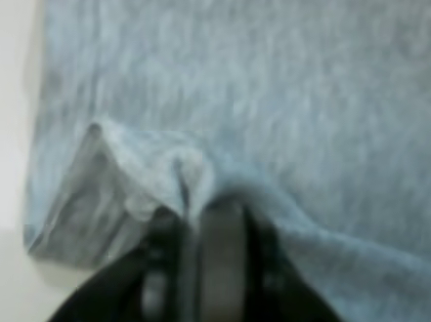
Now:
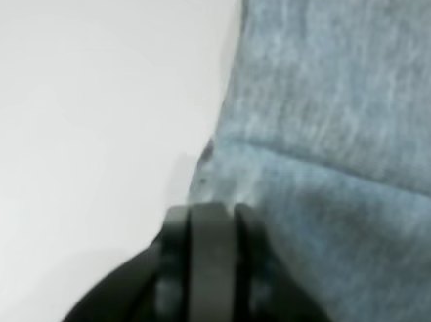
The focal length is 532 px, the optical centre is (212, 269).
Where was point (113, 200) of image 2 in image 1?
out of view
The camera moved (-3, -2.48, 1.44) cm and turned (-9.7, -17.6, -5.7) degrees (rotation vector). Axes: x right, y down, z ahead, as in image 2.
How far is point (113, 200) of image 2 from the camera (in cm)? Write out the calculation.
In image 1: out of view, so can't triangulate
Depth: about 18.2 cm
